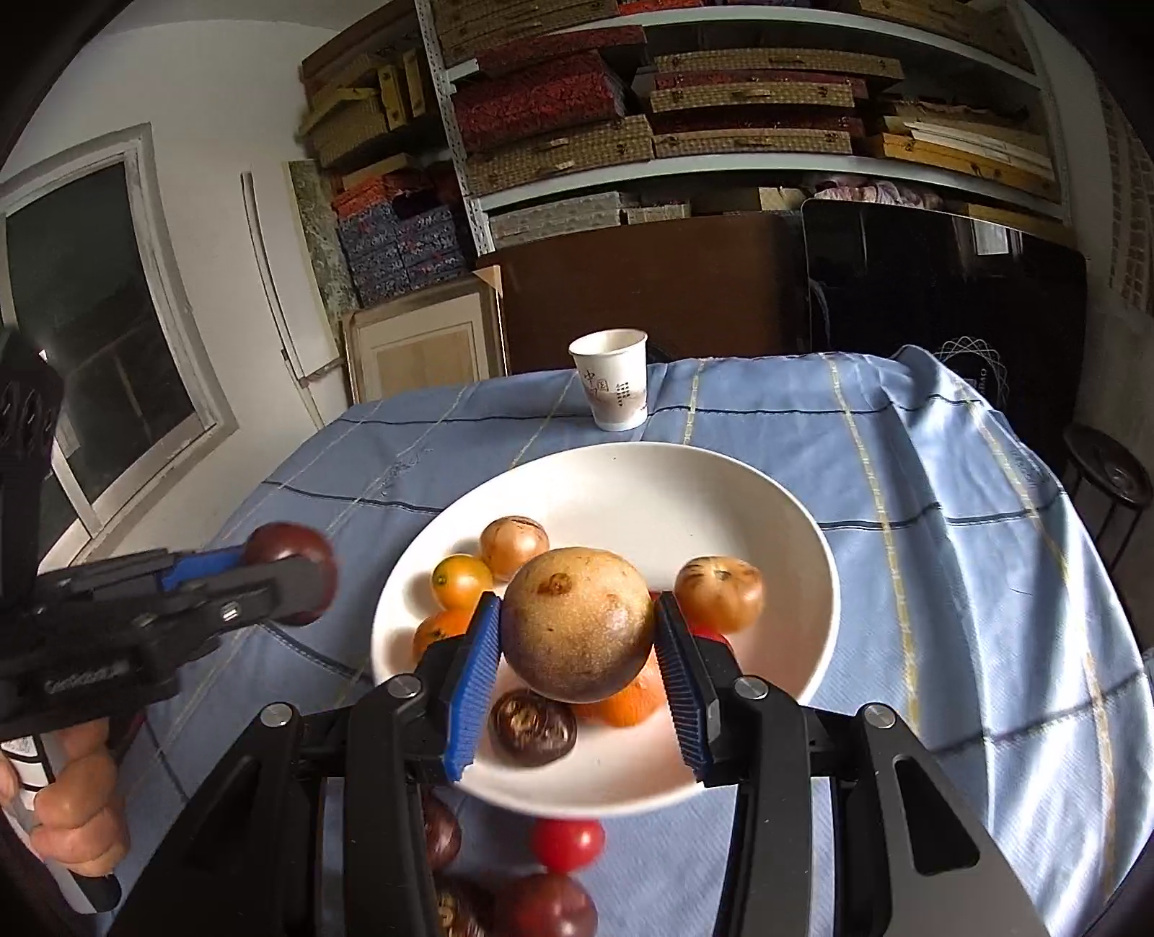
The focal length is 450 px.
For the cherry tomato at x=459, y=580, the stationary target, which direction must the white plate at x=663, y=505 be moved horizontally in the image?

left

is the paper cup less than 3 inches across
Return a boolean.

true

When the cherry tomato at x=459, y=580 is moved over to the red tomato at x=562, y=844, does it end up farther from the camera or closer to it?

closer

